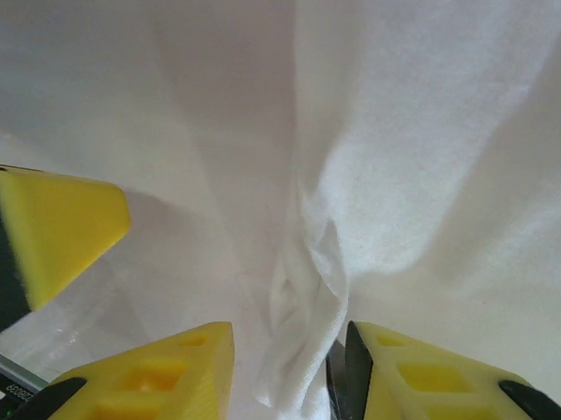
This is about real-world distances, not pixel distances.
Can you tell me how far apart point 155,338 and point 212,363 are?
0.158 m

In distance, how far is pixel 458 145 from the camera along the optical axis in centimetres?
11.6

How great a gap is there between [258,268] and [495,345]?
9.8 cm

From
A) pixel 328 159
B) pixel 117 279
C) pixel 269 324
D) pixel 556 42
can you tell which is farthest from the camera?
pixel 117 279

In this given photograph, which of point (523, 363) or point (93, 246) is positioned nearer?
point (93, 246)

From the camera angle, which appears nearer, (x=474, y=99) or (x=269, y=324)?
(x=474, y=99)

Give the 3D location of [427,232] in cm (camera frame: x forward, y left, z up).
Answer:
(13.0, -5.2, -0.8)

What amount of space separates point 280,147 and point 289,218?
29 mm

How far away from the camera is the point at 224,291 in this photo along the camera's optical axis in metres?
0.177

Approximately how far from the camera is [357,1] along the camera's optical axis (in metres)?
0.113

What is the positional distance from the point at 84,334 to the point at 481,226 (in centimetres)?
23.6

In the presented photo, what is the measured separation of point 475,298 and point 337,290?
0.163 ft

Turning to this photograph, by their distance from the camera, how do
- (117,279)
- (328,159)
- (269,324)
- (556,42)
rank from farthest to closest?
(117,279) → (269,324) → (328,159) → (556,42)

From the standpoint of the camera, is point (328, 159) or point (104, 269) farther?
point (104, 269)

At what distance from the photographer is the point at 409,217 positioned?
0.130 m

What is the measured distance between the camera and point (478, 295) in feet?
0.428

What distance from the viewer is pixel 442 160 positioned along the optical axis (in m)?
0.119

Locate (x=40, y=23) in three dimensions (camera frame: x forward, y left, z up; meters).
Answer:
(0.163, 0.106, 0.082)

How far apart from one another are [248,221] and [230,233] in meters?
0.012

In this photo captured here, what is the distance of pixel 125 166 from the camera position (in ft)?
0.567

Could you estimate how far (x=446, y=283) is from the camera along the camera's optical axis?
0.134 m

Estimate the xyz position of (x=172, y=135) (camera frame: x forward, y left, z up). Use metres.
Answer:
(0.157, 0.046, 0.032)

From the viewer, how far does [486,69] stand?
0.349 ft
